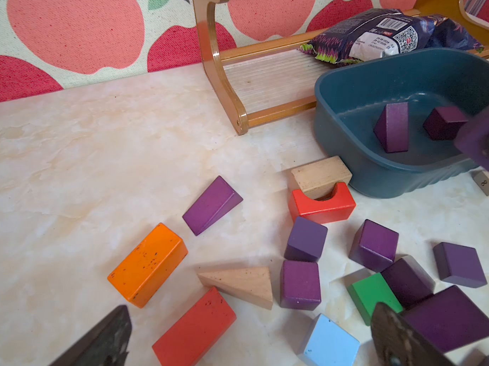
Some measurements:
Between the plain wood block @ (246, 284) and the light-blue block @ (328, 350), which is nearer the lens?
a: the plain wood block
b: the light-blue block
b
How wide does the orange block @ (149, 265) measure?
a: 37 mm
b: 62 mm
a
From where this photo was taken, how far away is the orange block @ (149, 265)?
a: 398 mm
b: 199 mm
b
